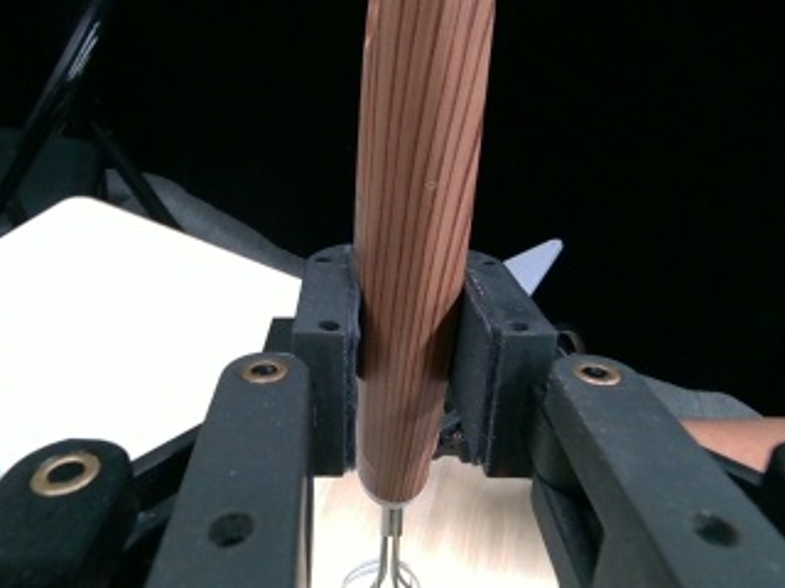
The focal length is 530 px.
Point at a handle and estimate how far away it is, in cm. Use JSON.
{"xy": [420, 246], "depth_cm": 8.9}
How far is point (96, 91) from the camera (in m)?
1.521
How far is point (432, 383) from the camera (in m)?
0.105
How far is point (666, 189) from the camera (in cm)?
114.3
